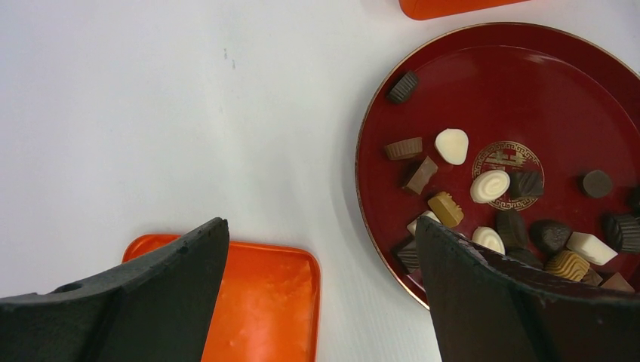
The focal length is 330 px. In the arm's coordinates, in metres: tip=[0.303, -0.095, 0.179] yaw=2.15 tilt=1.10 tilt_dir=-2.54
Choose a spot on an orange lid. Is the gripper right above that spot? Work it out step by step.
Orange lid: at (263, 329)
Spot straight below the gripper: (330, 238)
Offset right in the picture ≈ -0.062 m
Offset up in the picture ≈ -0.082 m
Picture right, in the arm's axes = (cos(yaw), sin(yaw)) = (cos(2.15), sin(2.15)) = (-0.547, 0.837)
Picture up, in the arm's axes = (-sin(yaw), cos(yaw)) = (-0.837, -0.547)
Move = offset right × picture right + offset up × picture up = -0.062 × (-0.547, 0.837) + (-0.082) × (-0.837, -0.547) = (0.103, -0.007) m
Goal = tip + move = (0.303, -0.095) + (0.103, -0.007) = (0.406, -0.102) m
Length of the move = √(0.103² + (-0.007)²) = 0.103 m
Lined up (within 0.02 m)? 0.103 ≥ 0.02, so no
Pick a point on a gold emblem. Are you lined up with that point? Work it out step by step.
Gold emblem: at (507, 156)
Spot straight below the gripper: (330, 238)
Offset right in the picture ≈ 0.175 m
Offset up in the picture ≈ 0.077 m
Picture right, in the arm's axes = (cos(yaw), sin(yaw)) = (cos(2.15), sin(2.15)) = (-0.547, 0.837)
Picture up, in the arm's axes = (-sin(yaw), cos(yaw)) = (-0.837, -0.547)
Move = offset right × picture right + offset up × picture up = 0.175 × (-0.547, 0.837) + 0.077 × (-0.837, -0.547) = (-0.160, 0.104) m
Goal = tip + move = (0.303, -0.095) + (-0.160, 0.104) = (0.143, 0.009) m
Length of the move = √((-0.160)² + 0.104²) = 0.191 m
Lined up (within 0.02 m)? 0.191 ≥ 0.02, so no
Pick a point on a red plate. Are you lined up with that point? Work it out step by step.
Red plate: at (523, 86)
Spot straight below the gripper: (330, 238)
Offset right in the picture ≈ 0.200 m
Offset up in the picture ≈ 0.152 m
Picture right, in the arm's axes = (cos(yaw), sin(yaw)) = (cos(2.15), sin(2.15)) = (-0.547, 0.837)
Picture up, in the arm's axes = (-sin(yaw), cos(yaw)) = (-0.837, -0.547)
Move = offset right × picture right + offset up × picture up = 0.200 × (-0.547, 0.837) + 0.152 × (-0.837, -0.547) = (-0.237, 0.084) m
Goal = tip + move = (0.303, -0.095) + (-0.237, 0.084) = (0.066, -0.011) m
Length of the move = √((-0.237)² + 0.084²) = 0.251 m
Lined up (within 0.02 m)? 0.251 ≥ 0.02, so no
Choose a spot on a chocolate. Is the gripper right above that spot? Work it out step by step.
Chocolate: at (549, 233)
Spot straight below the gripper: (330, 238)
Offset right in the picture ≈ 0.196 m
Offset up in the picture ≈ 0.002 m
Picture right, in the arm's axes = (cos(yaw), sin(yaw)) = (cos(2.15), sin(2.15)) = (-0.547, 0.837)
Picture up, in the arm's axes = (-sin(yaw), cos(yaw)) = (-0.837, -0.547)
Move = offset right × picture right + offset up × picture up = 0.196 × (-0.547, 0.837) + 0.002 × (-0.837, -0.547) = (-0.109, 0.163) m
Goal = tip + move = (0.303, -0.095) + (-0.109, 0.163) = (0.194, 0.068) m
Length of the move = √((-0.109)² + 0.163²) = 0.196 m
Lined up (within 0.02 m)? 0.196 ≥ 0.02, so no
